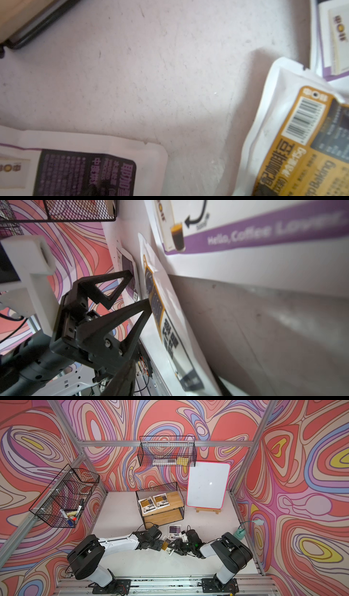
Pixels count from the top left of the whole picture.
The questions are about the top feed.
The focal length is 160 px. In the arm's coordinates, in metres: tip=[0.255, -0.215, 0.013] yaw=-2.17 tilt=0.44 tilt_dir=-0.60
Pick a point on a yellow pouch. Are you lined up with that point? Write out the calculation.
Yellow pouch: pixel (313, 161)
Spot straight below the gripper: (175, 187)
Error right in the image ≈ 0.074 m
Error up in the image ≈ 0.021 m
Image right, in the arm's axes = (cos(yaw), sin(yaw)) = (cos(-2.17), sin(-2.17)) = (-0.564, -0.826)
Image up, in the arm's axes = (-sin(yaw), cos(yaw)) = (0.826, -0.564)
Move = error right × image right + error up × image up = 0.074 × (-0.564, -0.826) + 0.021 × (0.826, -0.564) = (-0.024, -0.073) m
Target = tip + move = (0.255, -0.215) + (-0.024, -0.073) = (0.231, -0.288) m
Distance to move = √((-0.024)² + (-0.073)²) = 0.077 m
Lined up (within 0.02 m)? 0.077 ≥ 0.02, so no
